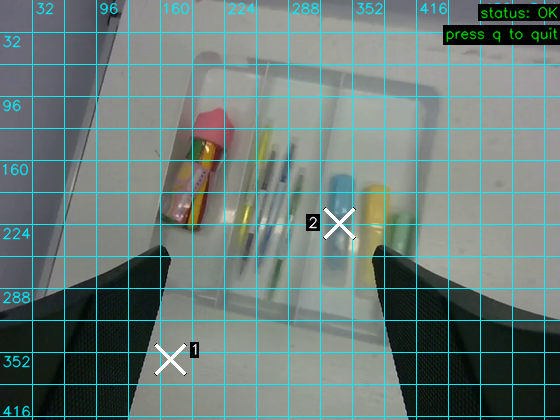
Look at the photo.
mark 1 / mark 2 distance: 240 millimeters
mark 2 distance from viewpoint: 376 millimeters
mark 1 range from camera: 374 millimeters
